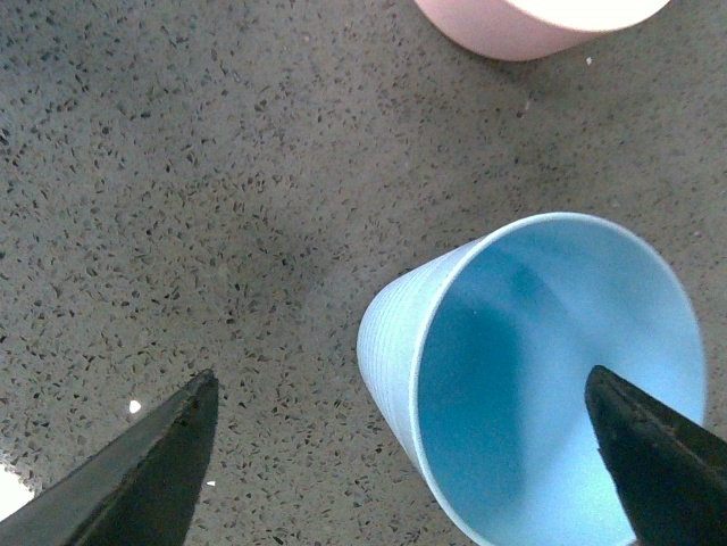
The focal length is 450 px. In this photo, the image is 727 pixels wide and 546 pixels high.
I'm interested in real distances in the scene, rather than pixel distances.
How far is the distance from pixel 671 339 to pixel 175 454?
0.116 m

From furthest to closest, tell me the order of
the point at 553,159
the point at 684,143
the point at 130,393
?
the point at 684,143 > the point at 553,159 > the point at 130,393

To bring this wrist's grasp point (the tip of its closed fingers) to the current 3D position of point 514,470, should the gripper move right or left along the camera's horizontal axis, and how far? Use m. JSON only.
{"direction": "right", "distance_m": 0.034}

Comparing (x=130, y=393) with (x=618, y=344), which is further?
(x=130, y=393)

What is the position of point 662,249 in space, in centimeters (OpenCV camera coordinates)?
(14.4, -1.4, 21.6)

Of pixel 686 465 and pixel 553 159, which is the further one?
pixel 553 159

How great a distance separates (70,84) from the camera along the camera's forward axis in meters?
0.146

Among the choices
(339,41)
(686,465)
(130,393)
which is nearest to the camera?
(686,465)

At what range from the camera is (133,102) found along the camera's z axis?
15.1 cm

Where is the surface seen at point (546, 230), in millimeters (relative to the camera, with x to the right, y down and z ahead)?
(43, -11, 106)

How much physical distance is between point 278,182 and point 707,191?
0.214m

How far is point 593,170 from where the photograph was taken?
8.12 inches

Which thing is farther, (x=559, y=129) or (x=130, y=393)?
(x=559, y=129)

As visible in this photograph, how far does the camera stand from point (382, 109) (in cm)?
17.7

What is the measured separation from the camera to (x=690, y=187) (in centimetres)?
22.3

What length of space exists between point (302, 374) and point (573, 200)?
141 mm

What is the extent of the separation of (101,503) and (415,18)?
0.192m

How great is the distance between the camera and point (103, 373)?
145mm

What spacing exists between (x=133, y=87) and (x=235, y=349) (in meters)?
0.096

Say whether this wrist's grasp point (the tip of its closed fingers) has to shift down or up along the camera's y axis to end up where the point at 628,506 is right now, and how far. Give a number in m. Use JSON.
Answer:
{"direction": "down", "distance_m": 0.022}

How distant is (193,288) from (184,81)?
0.072 m

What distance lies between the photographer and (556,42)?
167mm

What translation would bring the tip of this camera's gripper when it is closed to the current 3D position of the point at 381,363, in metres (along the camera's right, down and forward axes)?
(-0.003, 0.000, 0.018)

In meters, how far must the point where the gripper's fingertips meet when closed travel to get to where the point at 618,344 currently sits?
0.066

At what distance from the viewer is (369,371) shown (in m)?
0.139

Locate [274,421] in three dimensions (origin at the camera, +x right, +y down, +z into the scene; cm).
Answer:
(-3.2, 5.1, 16.0)

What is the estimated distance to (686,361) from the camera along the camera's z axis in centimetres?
11.0
